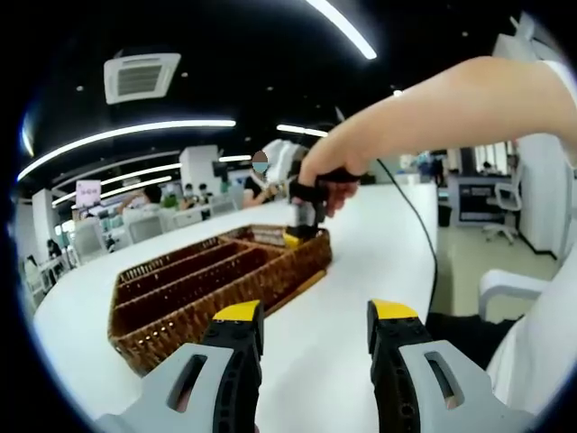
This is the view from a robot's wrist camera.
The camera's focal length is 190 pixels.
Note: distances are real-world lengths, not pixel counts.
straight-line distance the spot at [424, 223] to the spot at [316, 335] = 0.40 meters
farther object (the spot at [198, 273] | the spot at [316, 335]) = the spot at [198, 273]
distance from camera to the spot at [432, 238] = 0.32 meters
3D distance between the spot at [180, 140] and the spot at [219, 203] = 2.20 meters
